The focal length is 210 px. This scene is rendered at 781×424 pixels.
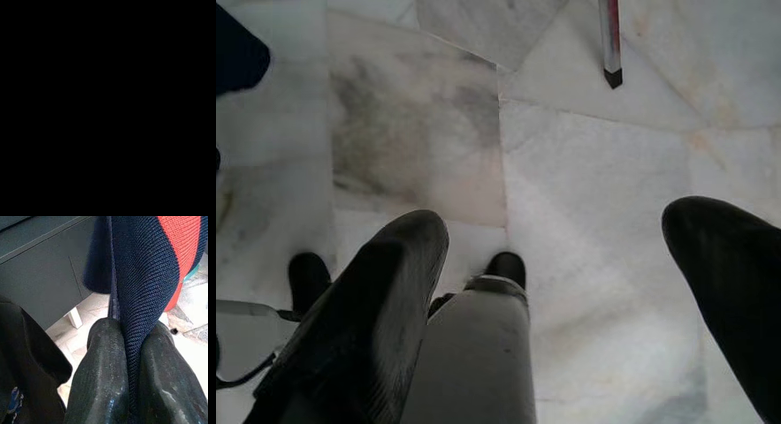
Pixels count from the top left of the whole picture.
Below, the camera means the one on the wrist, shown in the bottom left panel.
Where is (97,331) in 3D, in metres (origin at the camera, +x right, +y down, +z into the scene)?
(-0.002, 0.004, 0.075)

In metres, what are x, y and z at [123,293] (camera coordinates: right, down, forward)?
(0.007, -0.010, 0.077)

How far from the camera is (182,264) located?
0.068m

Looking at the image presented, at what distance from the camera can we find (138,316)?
7.1 cm

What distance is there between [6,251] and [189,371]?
0.652m

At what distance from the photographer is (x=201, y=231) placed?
0.067 meters

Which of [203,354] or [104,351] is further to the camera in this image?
[203,354]

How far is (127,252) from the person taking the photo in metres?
0.074

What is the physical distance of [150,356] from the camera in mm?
64

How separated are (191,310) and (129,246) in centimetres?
102.9

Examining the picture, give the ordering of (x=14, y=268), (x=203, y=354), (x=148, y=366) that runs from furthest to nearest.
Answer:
(x=203, y=354) > (x=14, y=268) > (x=148, y=366)

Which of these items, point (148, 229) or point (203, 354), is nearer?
point (148, 229)

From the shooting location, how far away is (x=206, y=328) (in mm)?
894

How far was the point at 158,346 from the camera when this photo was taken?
0.066 metres

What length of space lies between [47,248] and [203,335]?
73.3cm

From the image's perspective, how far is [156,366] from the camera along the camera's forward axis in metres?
0.061

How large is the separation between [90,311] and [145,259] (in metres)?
1.014

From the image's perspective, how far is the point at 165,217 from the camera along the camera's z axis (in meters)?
0.064

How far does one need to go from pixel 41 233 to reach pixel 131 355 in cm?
66.9

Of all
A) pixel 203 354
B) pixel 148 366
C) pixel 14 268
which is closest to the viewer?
pixel 148 366

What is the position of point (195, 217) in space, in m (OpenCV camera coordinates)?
(0.030, -0.033, 0.065)

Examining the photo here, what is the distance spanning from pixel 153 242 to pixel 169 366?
0.040 m
